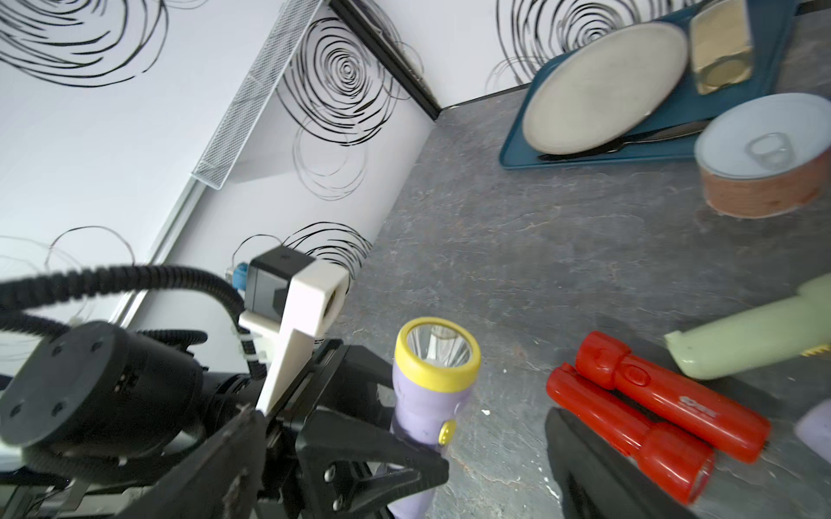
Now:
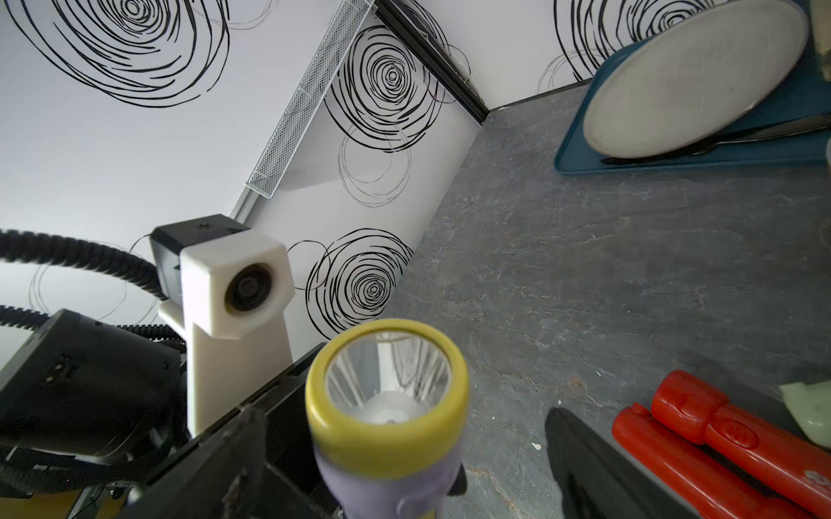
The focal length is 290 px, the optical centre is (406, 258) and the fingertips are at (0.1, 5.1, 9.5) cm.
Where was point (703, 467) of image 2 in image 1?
[613, 407]
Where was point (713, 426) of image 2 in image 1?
[619, 372]
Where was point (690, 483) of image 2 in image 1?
[604, 421]
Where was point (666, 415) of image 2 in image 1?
[586, 369]
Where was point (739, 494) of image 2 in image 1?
[637, 423]
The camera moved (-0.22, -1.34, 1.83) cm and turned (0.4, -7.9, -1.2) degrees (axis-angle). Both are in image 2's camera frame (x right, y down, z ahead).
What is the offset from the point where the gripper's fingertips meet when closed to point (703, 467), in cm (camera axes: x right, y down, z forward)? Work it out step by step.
Match in image 1: (613, 407)
Lens distortion: small
Without the rotation = (613, 407) rotated by (-0.4, 7.9, 1.2) degrees = (678, 433)
Shift in y = 433 − 467 = -34 px
Pixels from centre = 433 − 258 = 175 px
Depth = (focal length × move down − pixels from centre × move ahead) / shift = (290 × (-1.34) − 175 × 1.83) / (-34) = (-388.6 − 320.25) / (-34) = -708.85 / (-34) = 20.8 cm
Right of the camera ≈ 21.3 cm
Down from the camera ≈ 14.0 cm
From the fingertips = (right, down, depth) − fingertips = (21.3, 14.0, 20.8) − (0.1, 5.1, 9.5) = (21.2, 8.9, 11.3) cm
Between the fingers? no
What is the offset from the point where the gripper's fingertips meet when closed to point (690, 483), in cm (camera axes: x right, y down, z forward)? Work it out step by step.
Match in image 1: (604, 421)
Lens distortion: small
Without the rotation = (604, 421) rotated by (-0.4, 7.9, 1.2) degrees = (666, 448)
Shift in y = 448 − 483 = -35 px
Pixels from centre = 448 − 258 = 190 px
Depth = (focal length × move down − pixels from centre × move ahead) / shift = (290 × (-1.34) − 190 × 1.83) / (-35) = (-388.6 − 347.7) / (-35) = -736.3 / (-35) = 21.0 cm
Right of the camera ≈ 20.6 cm
Down from the camera ≈ 15.2 cm
From the fingertips = (right, down, depth) − fingertips = (20.6, 15.2, 21.0) − (0.1, 5.1, 9.5) = (20.5, 10.1, 11.5) cm
Between the fingers? no
